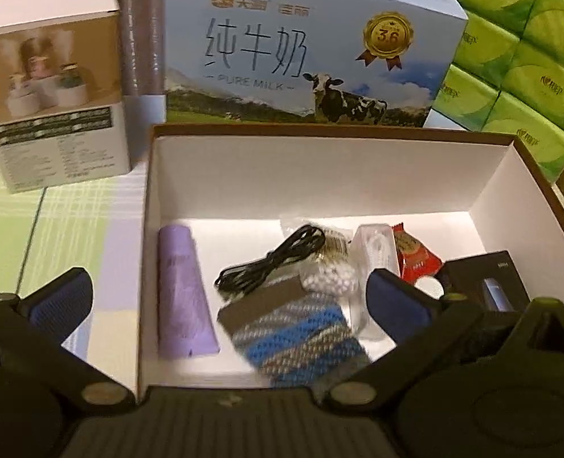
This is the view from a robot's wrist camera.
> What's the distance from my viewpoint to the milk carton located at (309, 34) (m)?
0.345
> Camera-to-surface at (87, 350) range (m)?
0.303
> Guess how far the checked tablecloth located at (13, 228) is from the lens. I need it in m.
0.347
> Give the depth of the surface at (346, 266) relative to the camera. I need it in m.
0.339
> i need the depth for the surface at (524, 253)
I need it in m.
0.369
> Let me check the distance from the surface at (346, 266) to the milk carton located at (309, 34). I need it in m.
0.201
